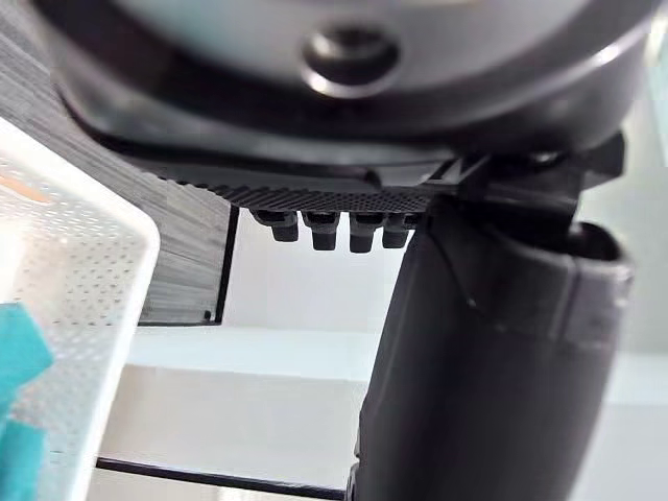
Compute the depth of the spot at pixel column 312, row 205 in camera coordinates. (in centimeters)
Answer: Approximately 8.4 cm.
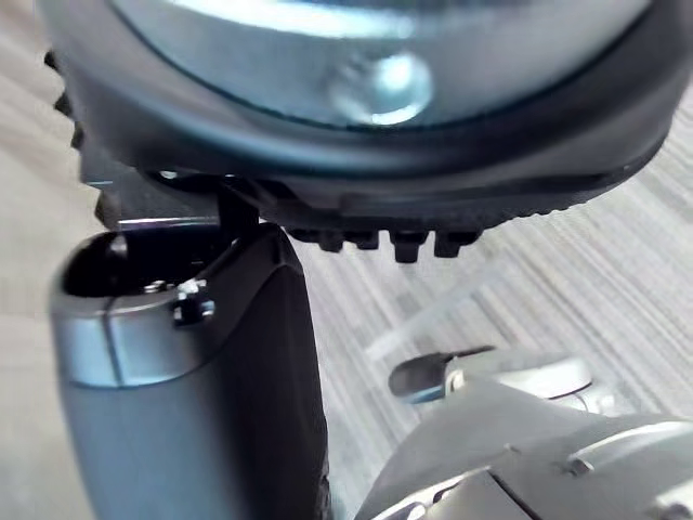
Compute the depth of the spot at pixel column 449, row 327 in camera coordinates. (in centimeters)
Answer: Approximately 57.9 cm.
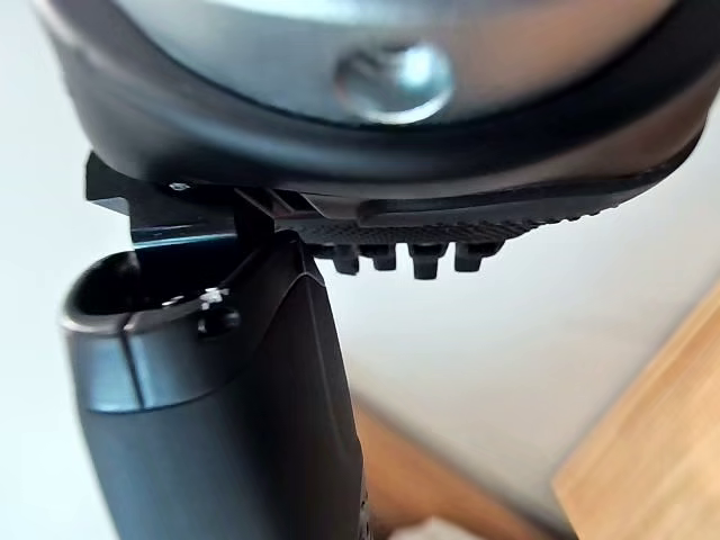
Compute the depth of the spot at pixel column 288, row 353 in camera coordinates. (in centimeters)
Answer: Approximately 6.1 cm.
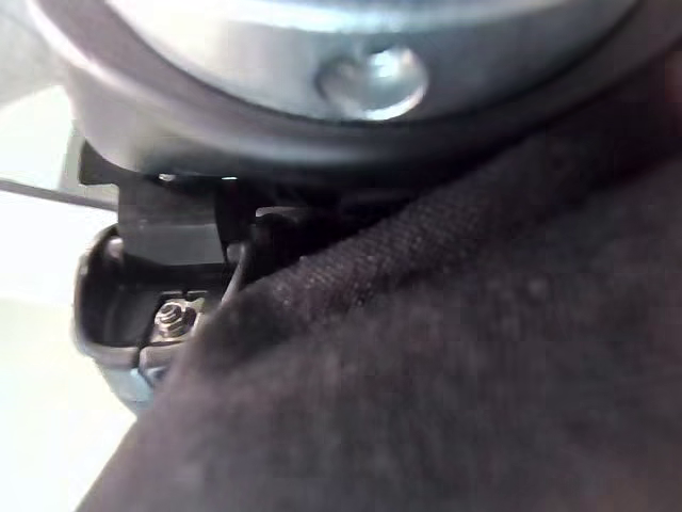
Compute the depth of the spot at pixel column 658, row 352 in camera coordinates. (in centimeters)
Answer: Approximately 4.4 cm.
